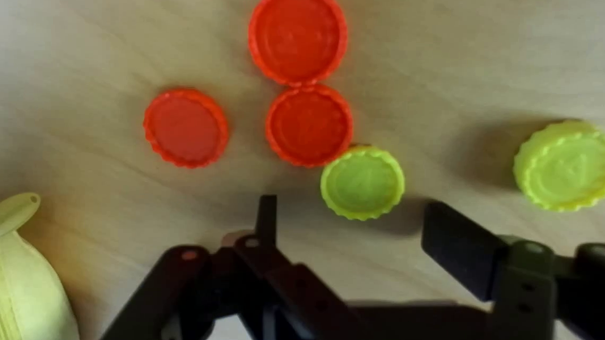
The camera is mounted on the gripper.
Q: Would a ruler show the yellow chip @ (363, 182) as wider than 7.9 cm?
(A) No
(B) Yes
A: A
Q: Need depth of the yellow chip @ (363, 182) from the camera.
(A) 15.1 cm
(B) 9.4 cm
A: A
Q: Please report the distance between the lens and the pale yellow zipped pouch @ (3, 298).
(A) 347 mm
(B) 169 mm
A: B
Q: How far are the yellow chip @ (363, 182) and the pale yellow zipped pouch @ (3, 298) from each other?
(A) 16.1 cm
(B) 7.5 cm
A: A
